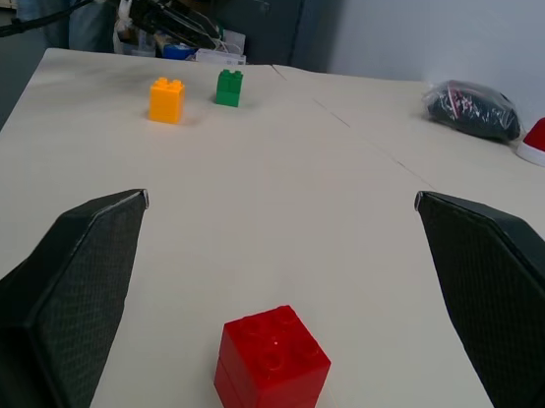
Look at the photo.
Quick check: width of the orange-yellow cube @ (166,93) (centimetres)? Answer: 3.3 cm
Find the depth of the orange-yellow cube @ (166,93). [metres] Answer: 0.398 m
